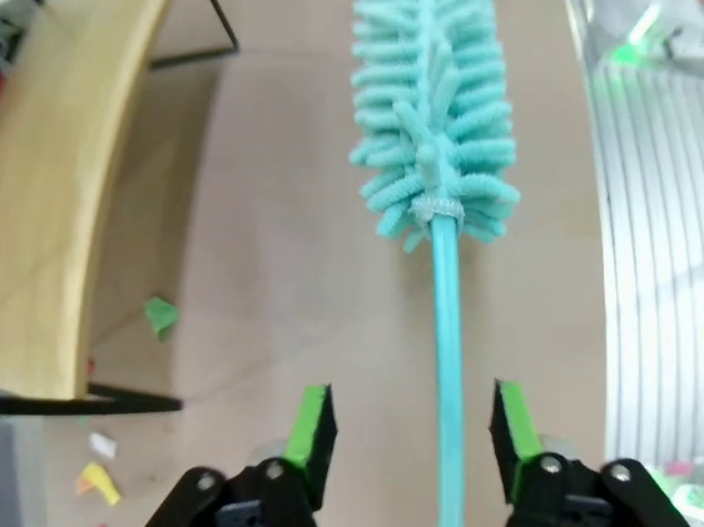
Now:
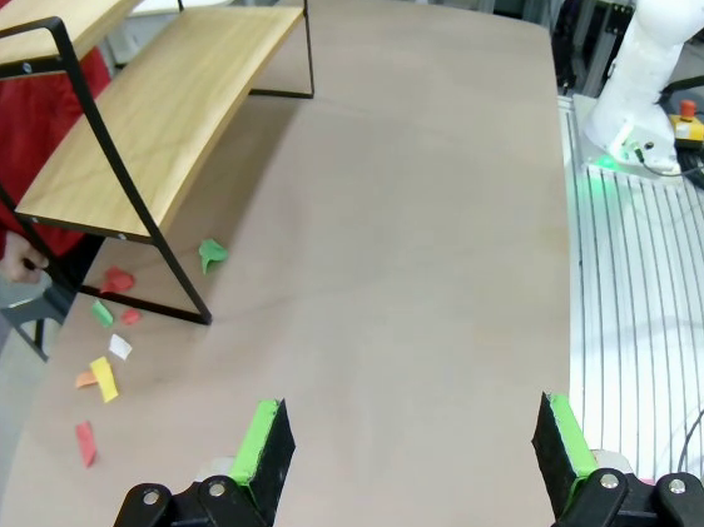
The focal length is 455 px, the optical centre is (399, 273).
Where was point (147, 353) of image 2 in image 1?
[132, 448]
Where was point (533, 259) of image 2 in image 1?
[556, 254]
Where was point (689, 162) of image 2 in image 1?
out of view
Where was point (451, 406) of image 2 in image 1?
[470, 468]
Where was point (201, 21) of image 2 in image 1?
[63, 18]
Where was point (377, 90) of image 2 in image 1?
[321, 22]
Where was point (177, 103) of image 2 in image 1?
[45, 177]
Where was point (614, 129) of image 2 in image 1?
[634, 15]
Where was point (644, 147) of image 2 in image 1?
[671, 34]
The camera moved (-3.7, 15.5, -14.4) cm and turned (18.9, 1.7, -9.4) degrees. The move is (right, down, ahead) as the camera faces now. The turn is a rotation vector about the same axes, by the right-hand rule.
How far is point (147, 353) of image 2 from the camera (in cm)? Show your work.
In image 1: (132, 448)
Lens distortion: too large to triangulate
Estimated depth ~ 44.6 cm
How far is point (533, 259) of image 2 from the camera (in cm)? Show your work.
In image 1: (556, 254)
Lens distortion: small
Without the rotation = (556, 254) rotated by (-18.9, -1.7, 9.4) degrees = (537, 433)
Parallax in y = 433 - 259 = 174 px
Pixels from centre = 433 - 273 = 160 px
Depth = (focal length * move down - pixels from centre * move ahead) / parallax = (455 * 15.5 - 160 * (-14.4)) / 174 = (7052.5 - (-2304)) / 174 = 9356.5 / 174 = 53.8 cm
